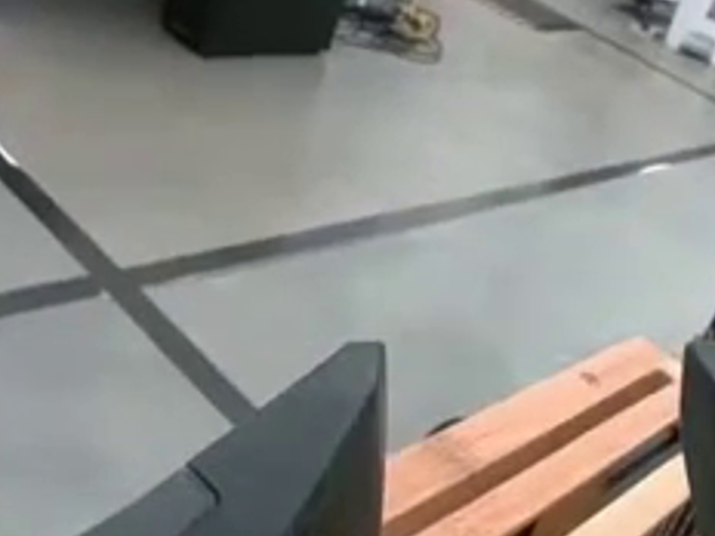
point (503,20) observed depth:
185.7in.
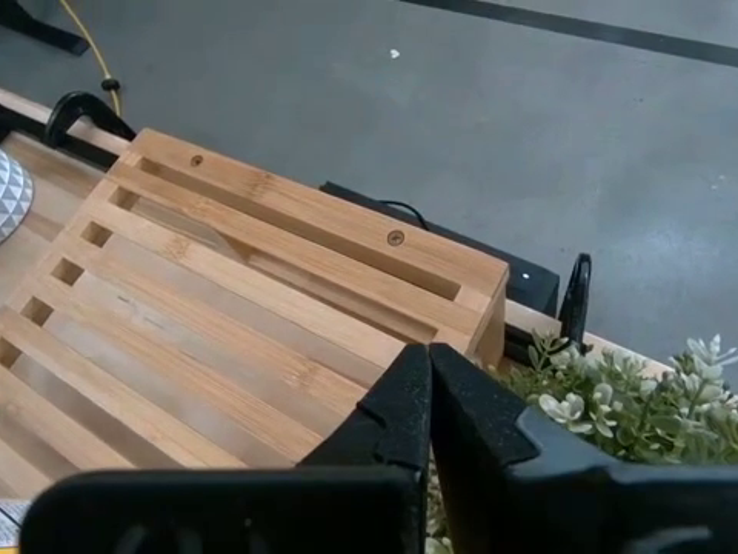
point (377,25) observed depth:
72.6in.
